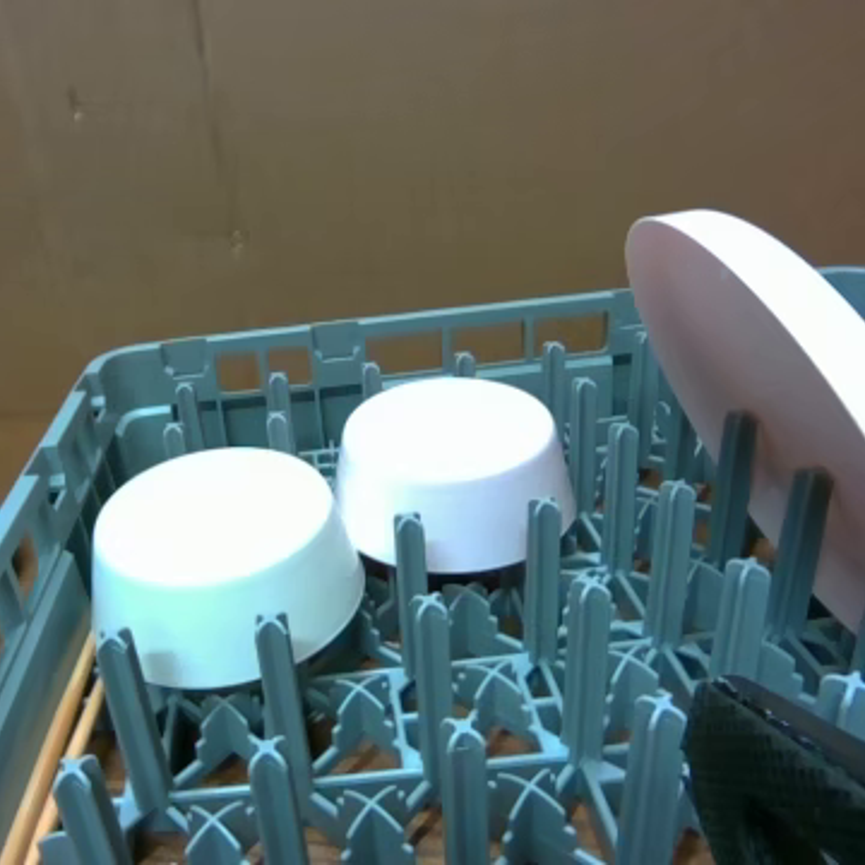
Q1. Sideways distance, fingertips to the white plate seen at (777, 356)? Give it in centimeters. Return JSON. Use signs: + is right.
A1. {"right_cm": 13.7}

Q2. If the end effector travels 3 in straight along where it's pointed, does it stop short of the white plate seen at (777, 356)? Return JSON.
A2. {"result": true}

